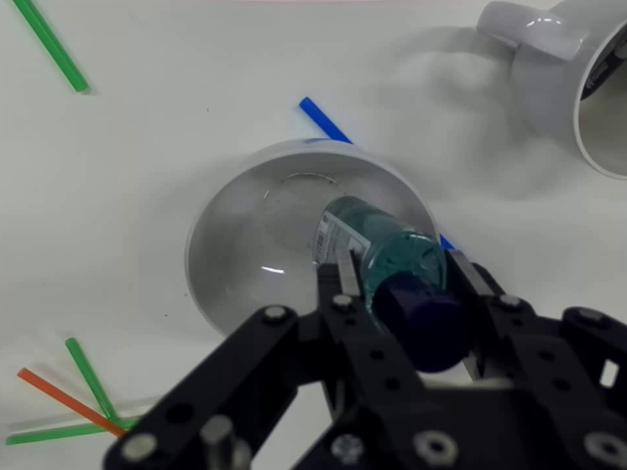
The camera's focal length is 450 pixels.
The photo places the translucent teal bottle located at <401, 252> at a depth of 163 millimetres.
Measured from the camera, the farther of the surface at <386, 219> and the surface at <615, 329> is the surface at <386, 219>.
The segment joining the surface at <615, 329> and the translucent teal bottle located at <401, 252> has a length of 68 millimetres.
Ranking the white bowl located at <251, 261> and the surface at <575, 84> by depth, the farther comes out as the white bowl located at <251, 261>.
